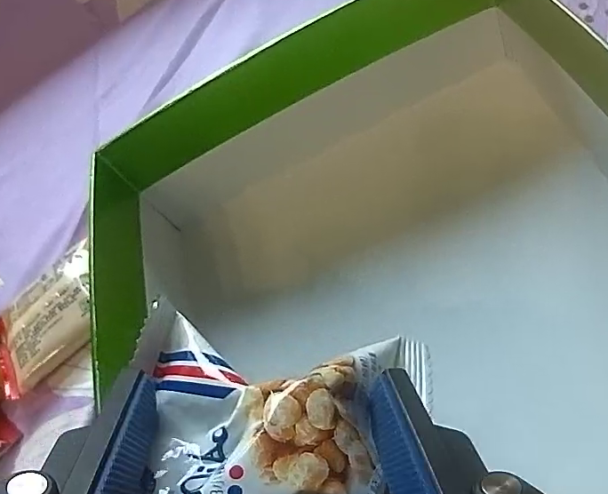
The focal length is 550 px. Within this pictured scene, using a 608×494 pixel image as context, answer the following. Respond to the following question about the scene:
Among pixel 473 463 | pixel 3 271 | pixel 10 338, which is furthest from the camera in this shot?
pixel 3 271

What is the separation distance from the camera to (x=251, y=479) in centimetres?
10.2

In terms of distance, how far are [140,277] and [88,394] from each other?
0.286 feet

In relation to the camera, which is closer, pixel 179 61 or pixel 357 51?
pixel 357 51

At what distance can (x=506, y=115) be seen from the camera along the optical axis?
23.9 centimetres

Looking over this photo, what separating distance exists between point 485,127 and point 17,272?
1.018ft

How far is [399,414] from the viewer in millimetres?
100

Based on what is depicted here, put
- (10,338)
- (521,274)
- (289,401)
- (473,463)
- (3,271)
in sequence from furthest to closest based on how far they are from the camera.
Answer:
1. (3,271)
2. (10,338)
3. (521,274)
4. (289,401)
5. (473,463)

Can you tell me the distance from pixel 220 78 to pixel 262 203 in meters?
0.071

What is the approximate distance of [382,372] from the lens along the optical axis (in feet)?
0.378

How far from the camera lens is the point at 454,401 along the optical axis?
7.46 inches

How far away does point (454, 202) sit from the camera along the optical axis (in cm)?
23.0

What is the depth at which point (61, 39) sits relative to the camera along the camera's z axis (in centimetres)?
49.3

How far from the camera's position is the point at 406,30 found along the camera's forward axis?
0.748 ft

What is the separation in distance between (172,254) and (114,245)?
0.051 metres

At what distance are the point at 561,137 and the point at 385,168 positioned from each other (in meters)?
0.084

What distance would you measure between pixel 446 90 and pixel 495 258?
0.095m

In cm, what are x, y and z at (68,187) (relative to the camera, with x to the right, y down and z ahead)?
(-16.7, -4.3, 36.4)

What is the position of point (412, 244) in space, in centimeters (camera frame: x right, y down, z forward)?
(4.6, -0.1, 22.9)

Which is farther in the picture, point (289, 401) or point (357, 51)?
point (357, 51)

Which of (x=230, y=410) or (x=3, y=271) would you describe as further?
(x=3, y=271)

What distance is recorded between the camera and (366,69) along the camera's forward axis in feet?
0.785

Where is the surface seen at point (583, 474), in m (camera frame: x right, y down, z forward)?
(0.095, 0.076, 0.157)
